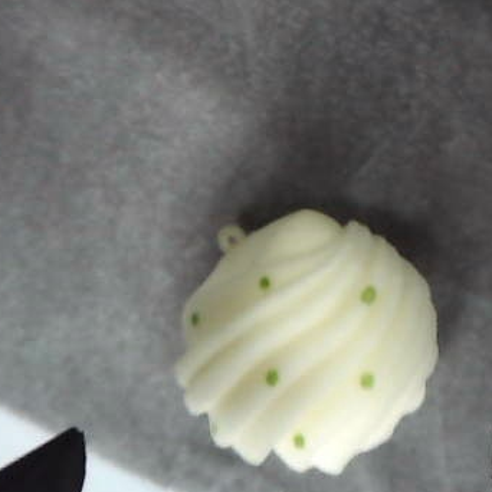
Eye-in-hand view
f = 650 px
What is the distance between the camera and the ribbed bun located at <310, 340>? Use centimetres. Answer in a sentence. It's 12.9 cm away.
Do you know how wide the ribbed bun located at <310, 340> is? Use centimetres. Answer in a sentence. I'd estimate 5.5 cm.
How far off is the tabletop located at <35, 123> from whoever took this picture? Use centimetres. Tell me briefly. 14.9 cm from the camera.
